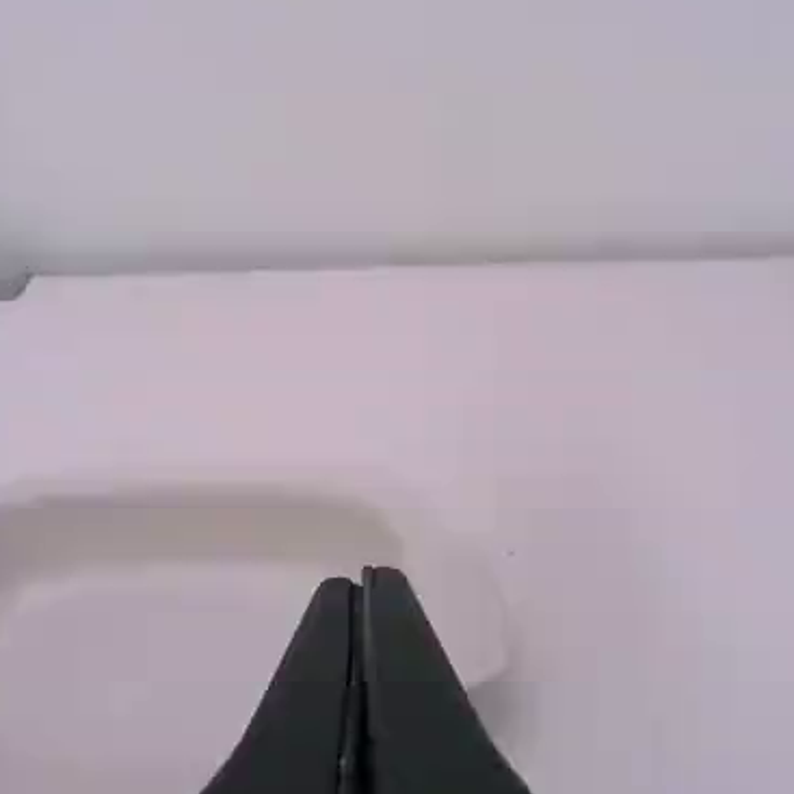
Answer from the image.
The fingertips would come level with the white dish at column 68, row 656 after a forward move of 15.4 cm.
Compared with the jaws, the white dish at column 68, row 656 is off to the left.
